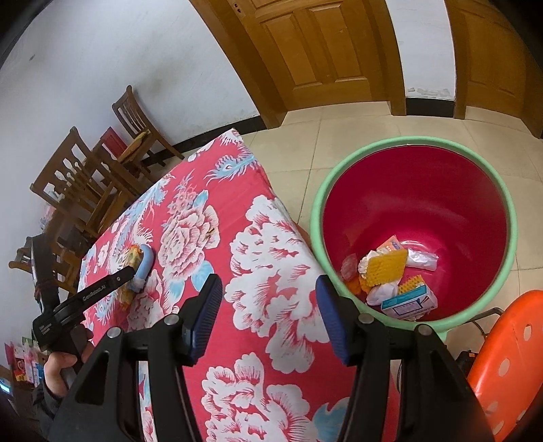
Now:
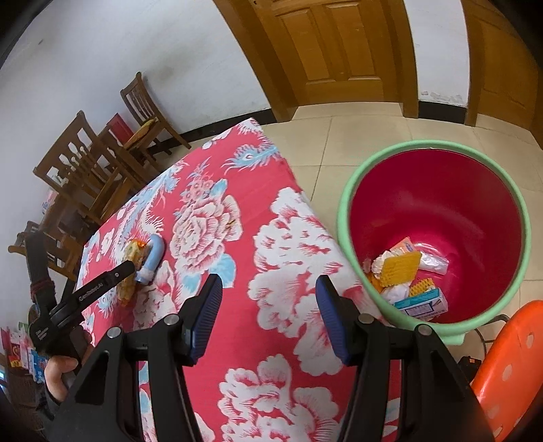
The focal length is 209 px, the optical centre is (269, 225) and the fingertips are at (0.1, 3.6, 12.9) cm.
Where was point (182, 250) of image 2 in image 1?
[168, 258]
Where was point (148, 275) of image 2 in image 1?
[140, 283]
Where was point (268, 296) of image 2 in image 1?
[242, 299]
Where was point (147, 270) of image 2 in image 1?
[138, 279]
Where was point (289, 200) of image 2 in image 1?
[262, 207]
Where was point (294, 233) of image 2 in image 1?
[266, 239]
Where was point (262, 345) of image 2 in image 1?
[237, 345]
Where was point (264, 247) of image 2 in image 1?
[239, 253]
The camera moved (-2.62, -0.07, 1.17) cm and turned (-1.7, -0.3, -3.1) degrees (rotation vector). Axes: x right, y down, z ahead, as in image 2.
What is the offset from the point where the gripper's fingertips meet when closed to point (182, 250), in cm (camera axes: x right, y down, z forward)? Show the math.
Same point in image 1: (168, 258)
Lens distortion: too large to triangulate
Depth ≈ 24.7 cm
Right of the camera ≈ -11.1 cm
Down from the camera ≈ 3.1 cm
Offset = (right, down, depth) − fingertips = (-11.1, 3.1, 24.7) − (0.1, 3.6, 12.9) = (-11.2, -0.5, 11.8) cm
Between the fingers? no
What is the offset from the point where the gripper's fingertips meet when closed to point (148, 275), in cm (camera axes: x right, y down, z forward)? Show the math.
Same point in image 1: (140, 283)
Lens distortion: too large to triangulate
Depth ≈ 23.2 cm
Right of the camera ≈ -15.7 cm
Down from the camera ≈ 6.4 cm
Offset = (right, down, depth) − fingertips = (-15.7, 6.4, 23.2) − (0.1, 3.6, 12.9) = (-15.8, 2.8, 10.3) cm
Between the fingers? no
